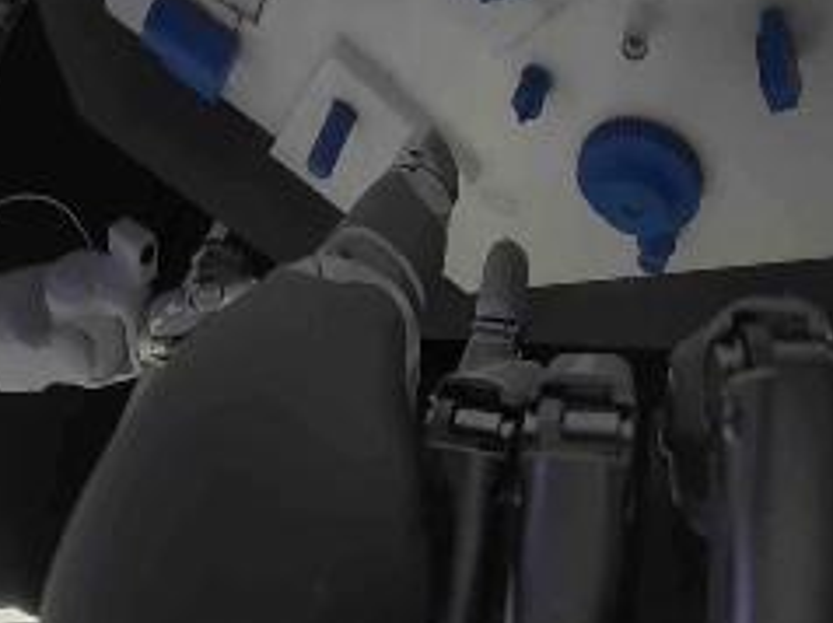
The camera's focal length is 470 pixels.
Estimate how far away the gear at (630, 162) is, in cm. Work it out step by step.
Real size ≈ 5.7 cm
Endpoints: (600, 124), (682, 228)
Size in pixels = sqrt((682 - 600)^2 + (228 - 124)^2) = 132 px
Depth = focal length * real size / size in pixels = 470 * 5.7 / 132 = 20.3 cm
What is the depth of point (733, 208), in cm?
18.5
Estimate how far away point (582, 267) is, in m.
0.305
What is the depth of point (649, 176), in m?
0.184
